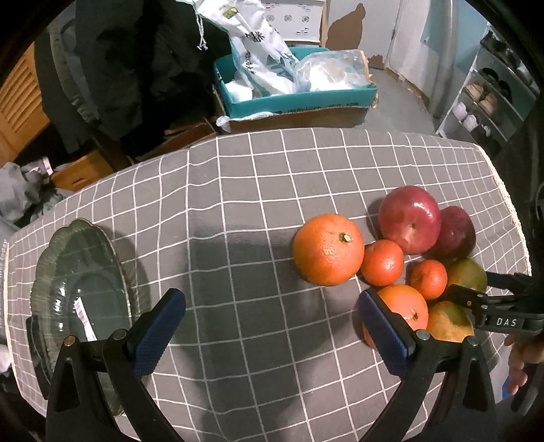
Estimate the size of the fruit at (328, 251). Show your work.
True size ≈ 5.9 cm
Edge pixels: (328, 213), (328, 285)
Apparent size = 285 − 213 = 72 px
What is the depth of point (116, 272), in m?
0.179
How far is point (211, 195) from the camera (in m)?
0.209
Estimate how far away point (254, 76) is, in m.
0.360
